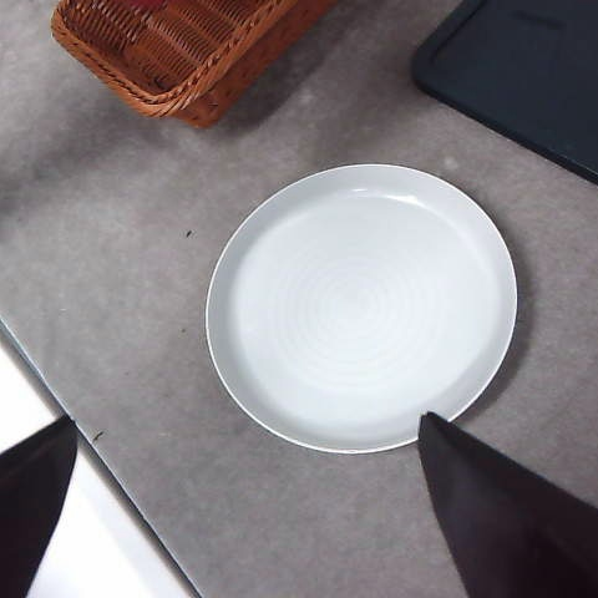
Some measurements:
the plate width estimate (metres) = 0.183
the plate depth value (metres) = 0.349
